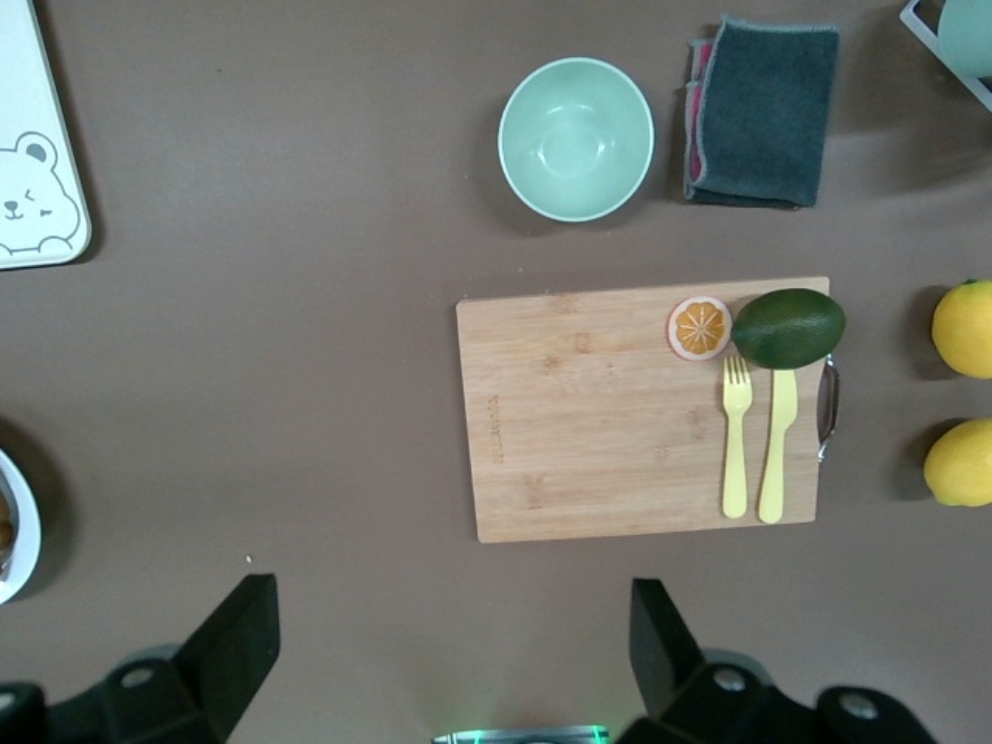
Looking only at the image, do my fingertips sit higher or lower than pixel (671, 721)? higher
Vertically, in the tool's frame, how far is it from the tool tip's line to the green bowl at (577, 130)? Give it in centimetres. 22.1 centimetres up
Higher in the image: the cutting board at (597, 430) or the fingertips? the cutting board at (597, 430)
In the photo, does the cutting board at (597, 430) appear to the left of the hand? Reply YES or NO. NO
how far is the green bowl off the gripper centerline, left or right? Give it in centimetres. 7.8 centimetres to the right
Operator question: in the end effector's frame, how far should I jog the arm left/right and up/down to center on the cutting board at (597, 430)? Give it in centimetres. 10.6 centimetres to the right; 3.8 centimetres down
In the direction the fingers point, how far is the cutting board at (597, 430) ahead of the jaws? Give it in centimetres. roughly 39.4 centimetres
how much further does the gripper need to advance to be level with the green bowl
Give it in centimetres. roughly 35.8 centimetres
